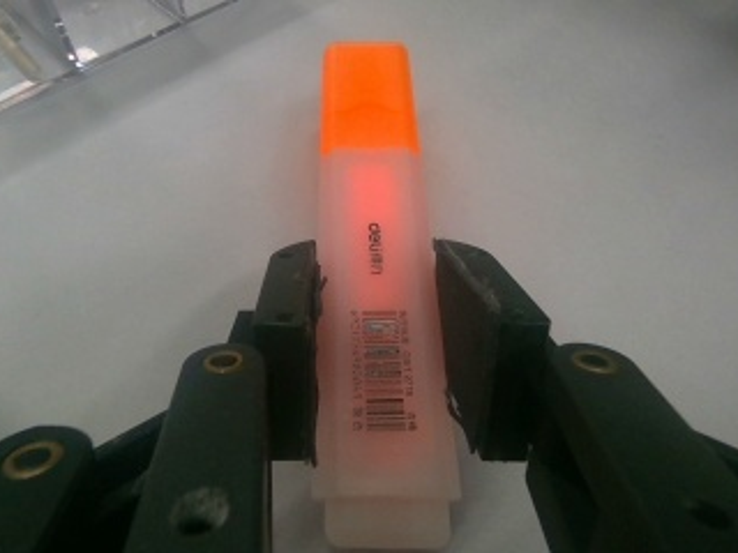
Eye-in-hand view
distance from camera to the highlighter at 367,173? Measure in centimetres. I'd estimate 9.9 centimetres.
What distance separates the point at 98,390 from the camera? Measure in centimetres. About 10.4 centimetres from the camera.
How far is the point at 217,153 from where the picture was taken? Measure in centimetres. Maybe 14.4 centimetres.
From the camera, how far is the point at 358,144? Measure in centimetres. Estimated at 10.3 centimetres.
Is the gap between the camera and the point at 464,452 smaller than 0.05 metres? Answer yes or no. no
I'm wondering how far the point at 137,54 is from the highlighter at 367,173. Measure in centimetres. approx 11.8 centimetres
